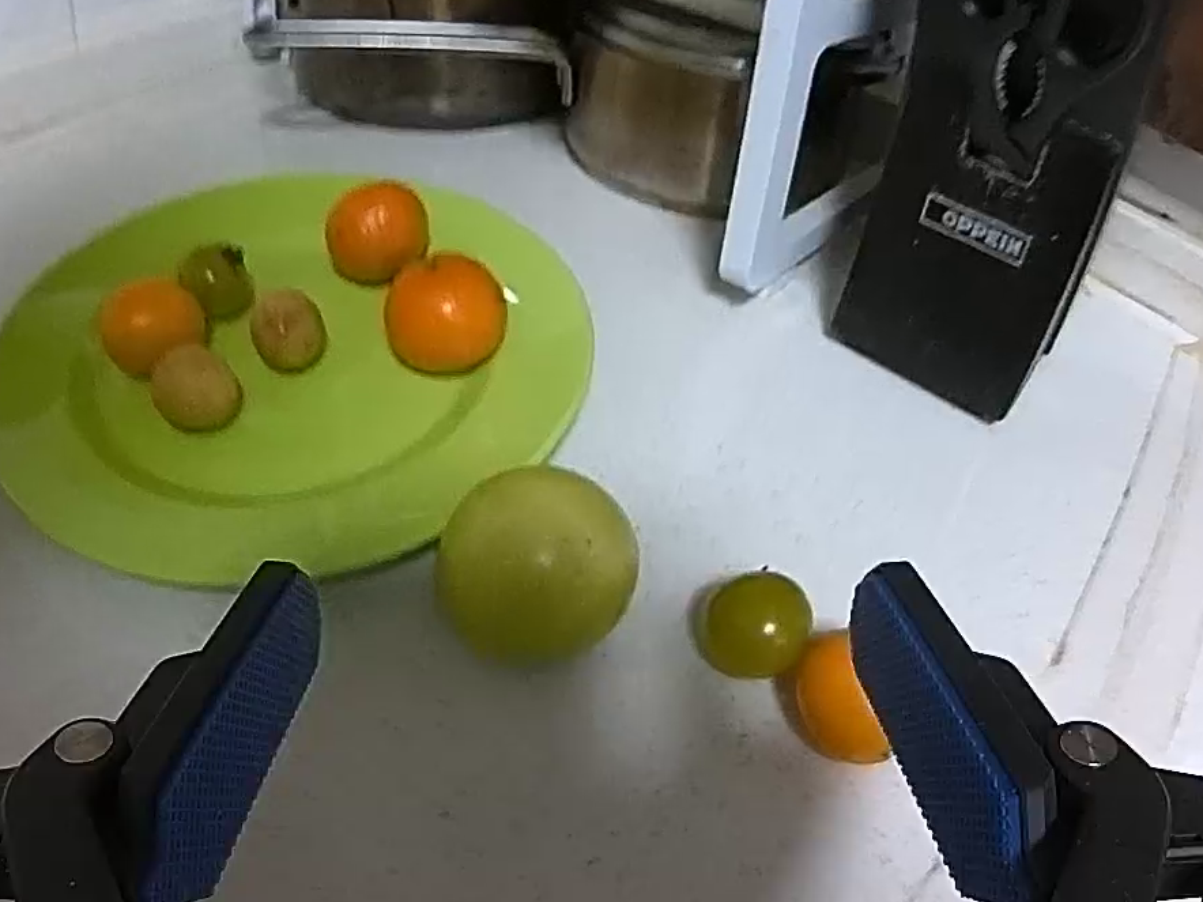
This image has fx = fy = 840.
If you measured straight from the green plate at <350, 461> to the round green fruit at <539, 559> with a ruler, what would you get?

8.9 centimetres

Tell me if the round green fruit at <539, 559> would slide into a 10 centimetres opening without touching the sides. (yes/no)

yes

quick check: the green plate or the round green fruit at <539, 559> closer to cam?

the round green fruit

